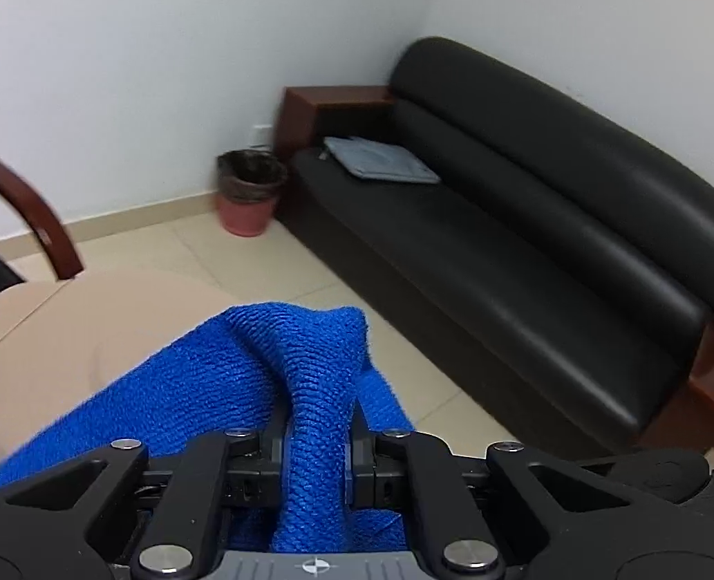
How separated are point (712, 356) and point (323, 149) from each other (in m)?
1.491

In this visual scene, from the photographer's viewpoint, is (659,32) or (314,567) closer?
(314,567)

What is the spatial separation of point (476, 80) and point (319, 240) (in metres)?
0.873

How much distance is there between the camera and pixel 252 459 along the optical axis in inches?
3.80

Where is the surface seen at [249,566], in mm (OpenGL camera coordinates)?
(-14, -36, -60)

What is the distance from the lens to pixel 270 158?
1970 millimetres

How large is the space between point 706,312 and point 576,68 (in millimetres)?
1028

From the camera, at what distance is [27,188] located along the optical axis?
2.474 ft

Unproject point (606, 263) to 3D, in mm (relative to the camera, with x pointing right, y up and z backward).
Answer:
(824, 87, -1572)

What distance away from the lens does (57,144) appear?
141.1cm

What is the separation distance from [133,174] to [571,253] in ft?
5.053

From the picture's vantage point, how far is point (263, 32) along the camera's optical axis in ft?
5.531

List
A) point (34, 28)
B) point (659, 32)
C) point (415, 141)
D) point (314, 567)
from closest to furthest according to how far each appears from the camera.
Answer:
point (314, 567), point (34, 28), point (659, 32), point (415, 141)

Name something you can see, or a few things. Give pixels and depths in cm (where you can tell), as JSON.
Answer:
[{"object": "black sofa", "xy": [549, 216], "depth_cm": 168.1}, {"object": "red waste bin", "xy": [248, 191], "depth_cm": 183.6}, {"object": "beige container", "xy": [58, 340]}, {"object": "blue cloth", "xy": [300, 381], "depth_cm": 12.0}]

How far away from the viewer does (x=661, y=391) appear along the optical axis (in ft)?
4.356

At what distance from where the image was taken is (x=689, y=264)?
1.436 metres

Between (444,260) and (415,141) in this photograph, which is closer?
(444,260)

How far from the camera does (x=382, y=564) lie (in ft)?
0.206
